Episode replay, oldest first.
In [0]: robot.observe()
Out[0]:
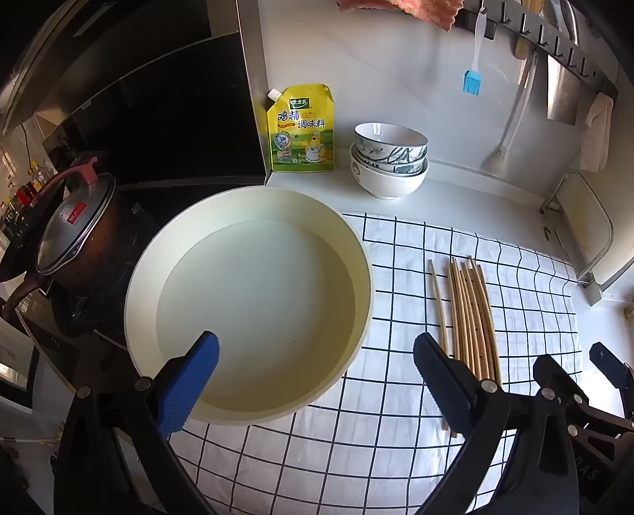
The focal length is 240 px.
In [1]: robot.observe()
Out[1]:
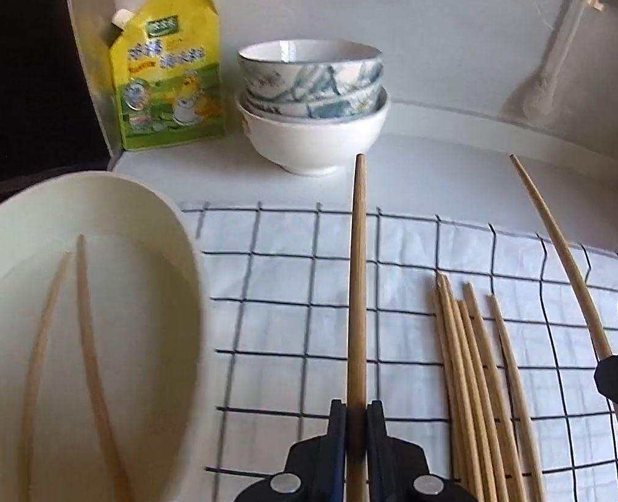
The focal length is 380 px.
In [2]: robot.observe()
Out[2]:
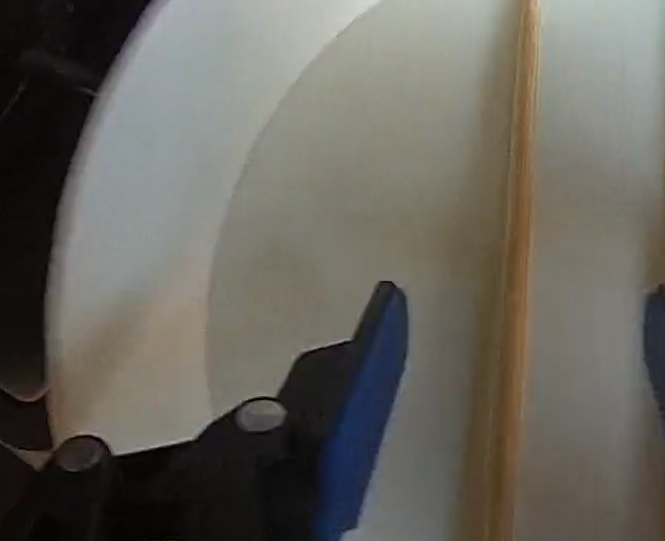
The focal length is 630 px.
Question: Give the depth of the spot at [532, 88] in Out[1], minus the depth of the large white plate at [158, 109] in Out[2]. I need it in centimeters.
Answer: 20.3 cm

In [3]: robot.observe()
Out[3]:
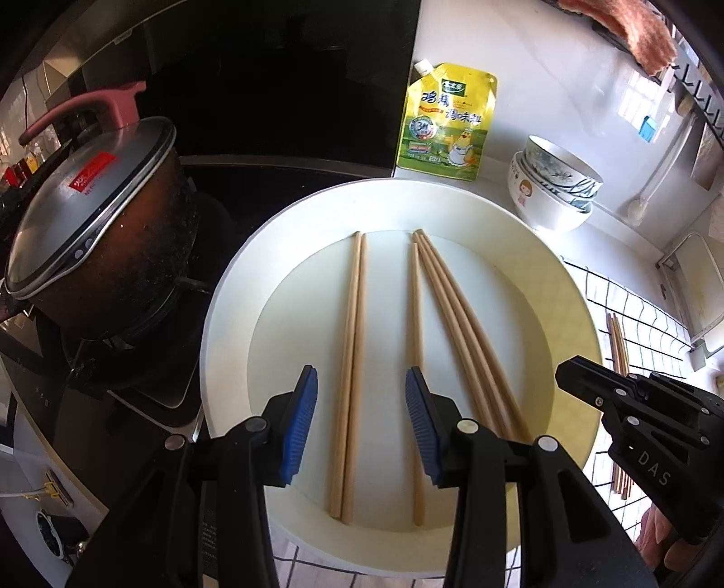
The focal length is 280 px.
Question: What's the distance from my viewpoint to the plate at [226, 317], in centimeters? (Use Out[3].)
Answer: roughly 16.1 cm

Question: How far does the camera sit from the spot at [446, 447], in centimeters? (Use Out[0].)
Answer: roughly 19.1 cm

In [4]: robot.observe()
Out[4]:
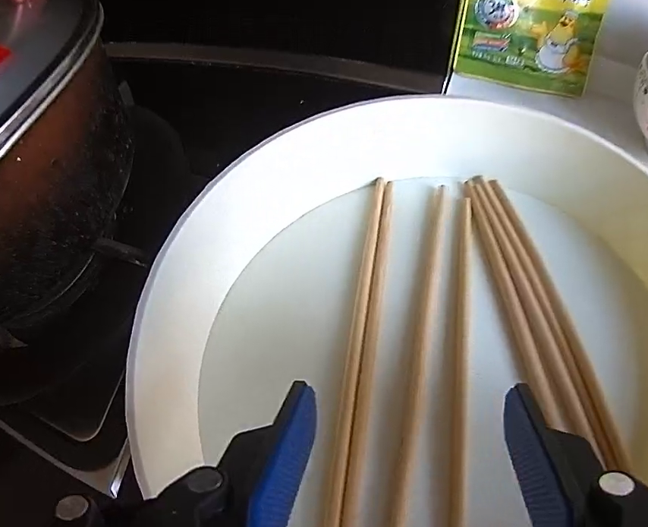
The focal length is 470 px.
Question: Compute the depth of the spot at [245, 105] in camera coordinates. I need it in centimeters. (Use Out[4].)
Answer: roughly 37.0 cm

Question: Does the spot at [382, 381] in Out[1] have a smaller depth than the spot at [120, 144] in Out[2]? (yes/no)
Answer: no

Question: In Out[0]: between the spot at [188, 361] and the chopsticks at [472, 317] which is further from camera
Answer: the chopsticks at [472, 317]

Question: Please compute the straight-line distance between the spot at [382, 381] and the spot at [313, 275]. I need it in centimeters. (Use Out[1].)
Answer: roughly 9.0 cm

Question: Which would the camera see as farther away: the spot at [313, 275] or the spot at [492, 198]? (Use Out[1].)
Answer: the spot at [492, 198]

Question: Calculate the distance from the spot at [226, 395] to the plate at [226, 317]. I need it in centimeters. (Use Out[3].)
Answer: roughly 5.0 cm

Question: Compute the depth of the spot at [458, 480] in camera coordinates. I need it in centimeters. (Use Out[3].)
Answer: roughly 6.0 cm

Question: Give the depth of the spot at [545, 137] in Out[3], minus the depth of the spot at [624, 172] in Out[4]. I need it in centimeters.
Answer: 7.9 cm

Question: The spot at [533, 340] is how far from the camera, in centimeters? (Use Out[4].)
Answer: roughly 21.4 cm

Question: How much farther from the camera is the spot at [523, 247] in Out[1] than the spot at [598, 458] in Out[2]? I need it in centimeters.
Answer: 12.5 cm

